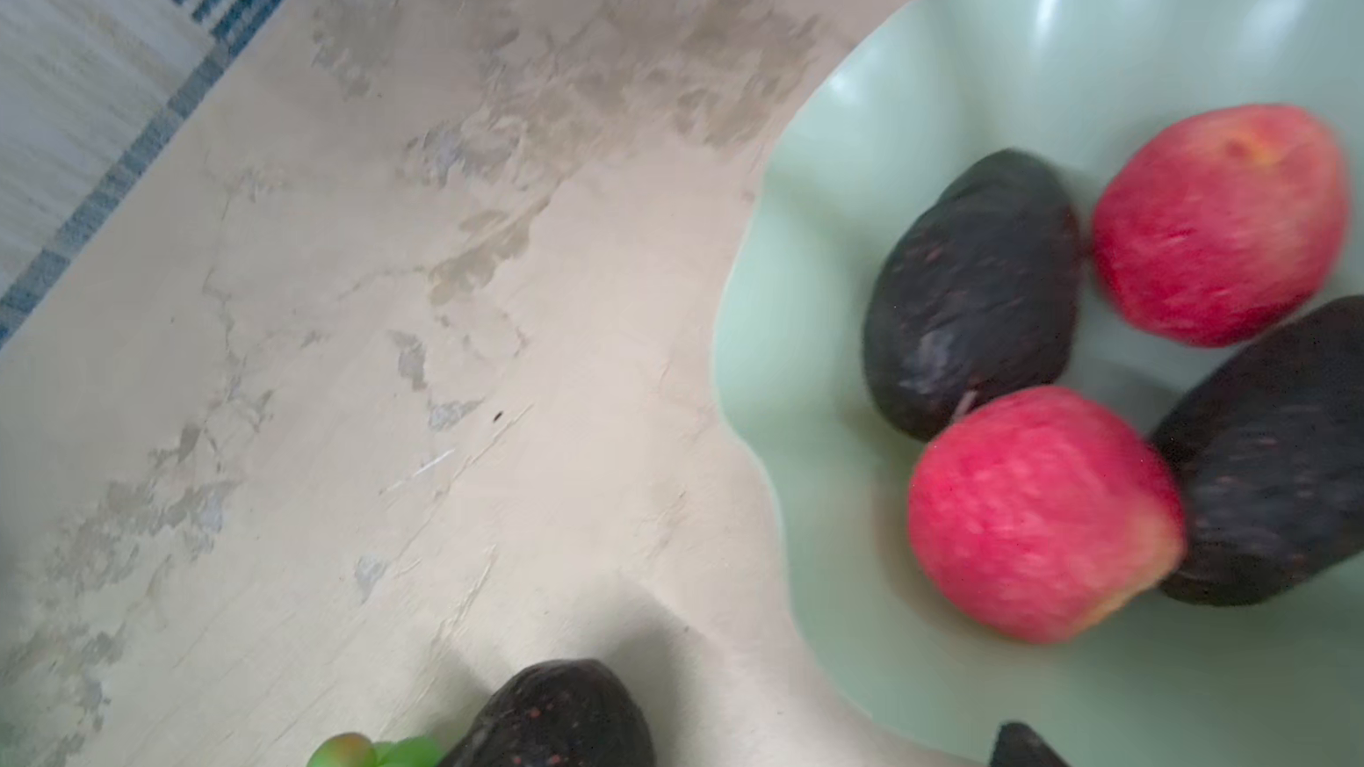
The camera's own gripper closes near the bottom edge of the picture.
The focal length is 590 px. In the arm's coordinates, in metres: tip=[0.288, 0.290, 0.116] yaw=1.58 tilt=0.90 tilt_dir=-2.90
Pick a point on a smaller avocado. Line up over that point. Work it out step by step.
Smaller avocado: at (976, 291)
Spot straight below the gripper: (835, 731)
Offset right in the picture ≈ 0.052 m
Offset up in the picture ≈ 0.100 m
Picture right, in the arm's axes = (cos(yaw), sin(yaw)) = (cos(1.58), sin(1.58)) = (-0.009, 1.000)
Picture up, in the arm's axes = (-sin(yaw), cos(yaw)) = (-1.000, -0.009)
Move = offset right × picture right + offset up × picture up = 0.052 × (-0.009, 1.000) + 0.100 × (-1.000, -0.009) = (-0.100, 0.051) m
Goal = tip + move = (0.288, 0.290) + (-0.100, 0.051) = (0.188, 0.341) m
Distance to move = √((-0.100)² + 0.051²) = 0.112 m
Lined up already (within 0.02 m)? 0.112 ≥ 0.02, so no
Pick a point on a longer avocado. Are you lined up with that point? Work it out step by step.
Longer avocado: at (1340, 446)
Spot straight below the gripper: (835, 731)
Offset right in the picture ≈ 0.121 m
Offset up in the picture ≈ 0.055 m
Picture right, in the arm's axes = (cos(yaw), sin(yaw)) = (cos(1.58), sin(1.58)) = (-0.009, 1.000)
Picture up, in the arm's axes = (-sin(yaw), cos(yaw)) = (-1.000, -0.009)
Move = offset right × picture right + offset up × picture up = 0.121 × (-0.009, 1.000) + 0.055 × (-1.000, -0.009) = (-0.056, 0.121) m
Goal = tip + move = (0.288, 0.290) + (-0.056, 0.121) = (0.232, 0.411) m
Distance to move = √((-0.056)² + 0.121²) = 0.133 m
Lined up (within 0.02 m)? 0.133 ≥ 0.02, so no
